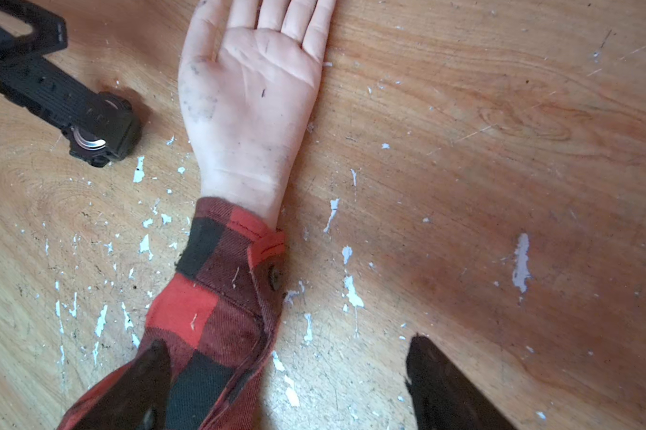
The approach-axis offset between the TCP and the plaid sleeve located at (x=209, y=306) is 5.1 centimetres.
Relative to my fingers, the plaid sleeve located at (x=209, y=306) is on my left.
